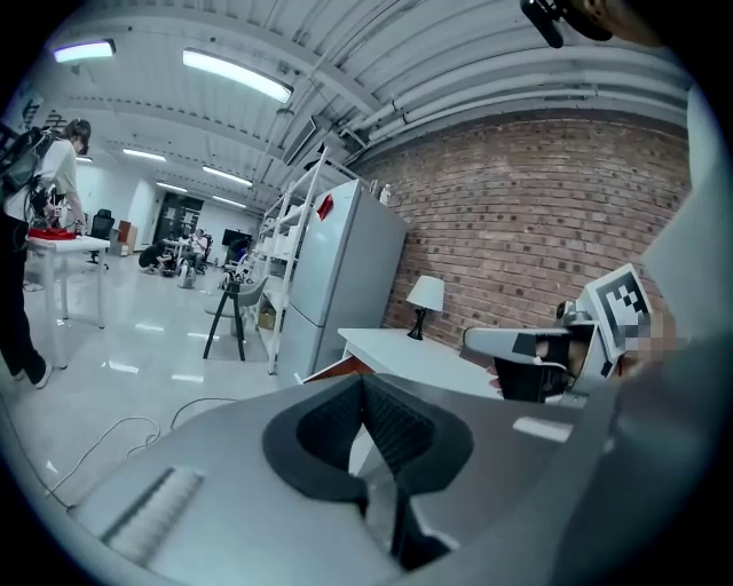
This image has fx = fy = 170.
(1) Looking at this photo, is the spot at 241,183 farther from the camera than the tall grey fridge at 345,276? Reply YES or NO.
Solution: YES.
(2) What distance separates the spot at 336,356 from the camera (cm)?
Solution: Around 104.6 centimetres.
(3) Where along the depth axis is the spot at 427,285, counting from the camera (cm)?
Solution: Around 92.9 centimetres.
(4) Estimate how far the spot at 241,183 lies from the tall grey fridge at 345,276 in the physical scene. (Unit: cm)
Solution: Around 447.5 centimetres.
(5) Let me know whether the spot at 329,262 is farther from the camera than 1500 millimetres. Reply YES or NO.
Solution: NO.
